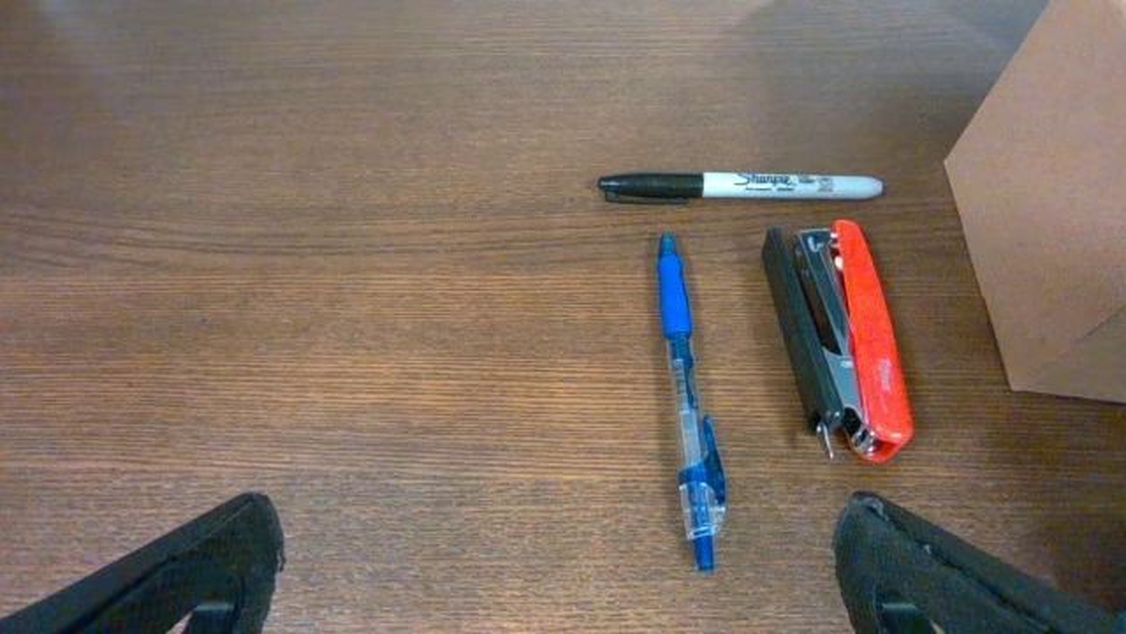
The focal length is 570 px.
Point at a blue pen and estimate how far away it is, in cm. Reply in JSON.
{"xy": [701, 469], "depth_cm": 20.0}
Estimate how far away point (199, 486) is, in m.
0.213
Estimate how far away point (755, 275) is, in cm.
25.7
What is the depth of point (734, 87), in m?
0.335
